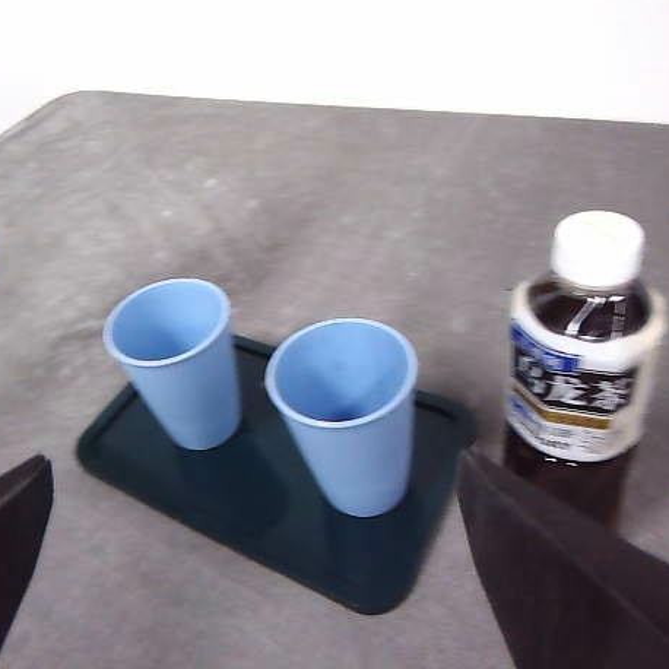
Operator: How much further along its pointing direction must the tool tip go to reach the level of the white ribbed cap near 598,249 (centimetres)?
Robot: approx. 14.9 cm
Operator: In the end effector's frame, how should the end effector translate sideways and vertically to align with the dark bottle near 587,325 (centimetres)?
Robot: 13.5 cm right; 2.8 cm down
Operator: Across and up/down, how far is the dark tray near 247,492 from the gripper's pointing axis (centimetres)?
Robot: 0.5 cm left; 20.1 cm down
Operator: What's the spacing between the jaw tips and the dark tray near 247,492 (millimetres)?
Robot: approx. 335 mm
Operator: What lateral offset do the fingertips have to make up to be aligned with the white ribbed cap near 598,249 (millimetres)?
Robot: 135 mm right
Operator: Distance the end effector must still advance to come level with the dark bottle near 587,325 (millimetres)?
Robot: approx. 144 mm
